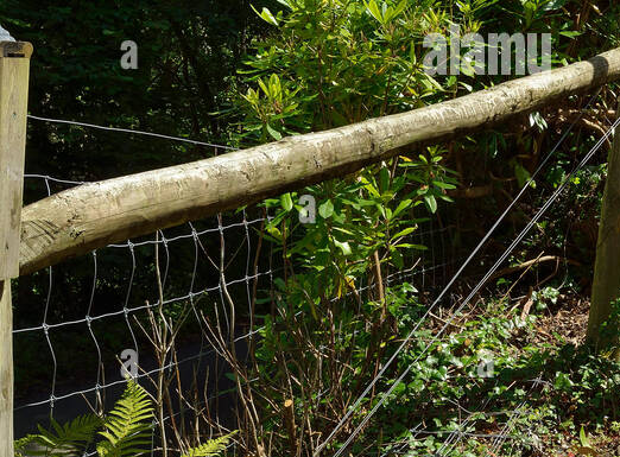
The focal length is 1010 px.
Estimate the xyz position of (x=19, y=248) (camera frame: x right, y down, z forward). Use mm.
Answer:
(-496, 28, 1902)

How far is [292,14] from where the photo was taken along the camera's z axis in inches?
191

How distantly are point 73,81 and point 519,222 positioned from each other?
762cm

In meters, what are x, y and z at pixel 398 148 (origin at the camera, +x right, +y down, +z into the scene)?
(0.27, -0.25, 3.14)

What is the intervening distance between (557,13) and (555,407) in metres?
2.62

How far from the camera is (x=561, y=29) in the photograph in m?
5.79

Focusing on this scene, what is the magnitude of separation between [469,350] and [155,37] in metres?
9.51

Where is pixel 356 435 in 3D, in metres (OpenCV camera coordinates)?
(0.19, 0.76, 3.88)

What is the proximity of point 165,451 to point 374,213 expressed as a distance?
1.73 m

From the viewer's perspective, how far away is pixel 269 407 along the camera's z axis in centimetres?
441

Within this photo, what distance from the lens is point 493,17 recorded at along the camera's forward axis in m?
5.82

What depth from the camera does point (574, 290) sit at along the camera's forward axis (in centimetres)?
598

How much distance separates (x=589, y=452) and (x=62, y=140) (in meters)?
9.89

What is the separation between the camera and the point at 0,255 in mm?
1872

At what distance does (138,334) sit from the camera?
39.3ft

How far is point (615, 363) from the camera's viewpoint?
15.2ft

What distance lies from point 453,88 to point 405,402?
159cm

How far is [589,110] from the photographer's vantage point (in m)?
5.89
